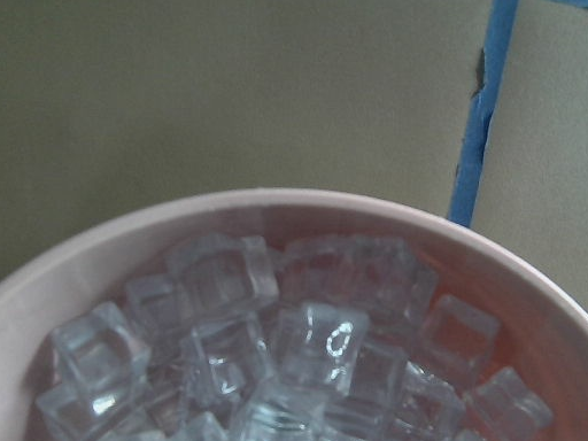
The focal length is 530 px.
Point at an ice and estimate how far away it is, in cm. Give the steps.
Pixel: (510, 411)
Edges: (488, 381), (528, 439)
Apparent span = √((528 − 488)² + (439 − 381)²) = 70 px
Actual span ≈ 2.3 cm
Distance = focal length × actual span / apparent span = 530 × 2.3 / 70 = 17.4 cm
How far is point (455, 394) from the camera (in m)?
0.178
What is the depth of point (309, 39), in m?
0.206
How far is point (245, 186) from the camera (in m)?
0.212
